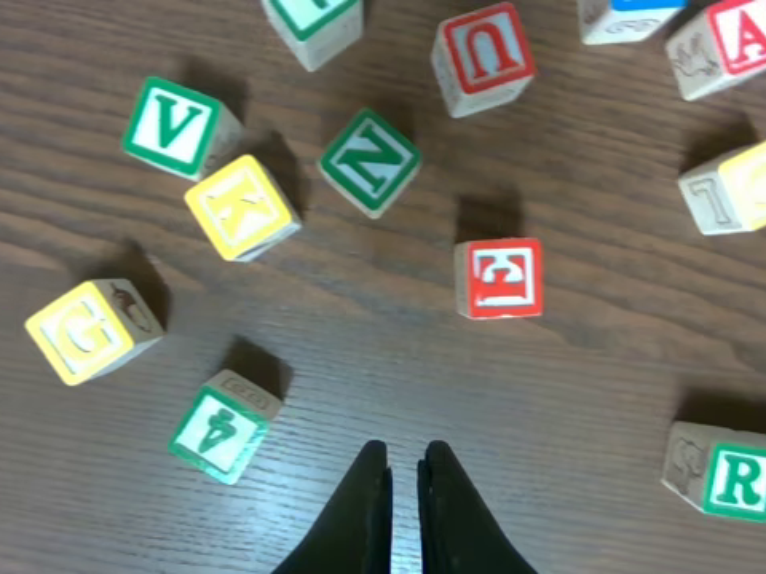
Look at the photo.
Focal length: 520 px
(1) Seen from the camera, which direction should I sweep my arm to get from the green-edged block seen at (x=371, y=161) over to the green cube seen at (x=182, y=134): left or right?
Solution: Left
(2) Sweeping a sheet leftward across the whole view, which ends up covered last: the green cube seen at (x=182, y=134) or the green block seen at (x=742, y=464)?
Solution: The green cube
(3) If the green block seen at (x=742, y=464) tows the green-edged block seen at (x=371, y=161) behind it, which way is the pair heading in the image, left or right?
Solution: Right
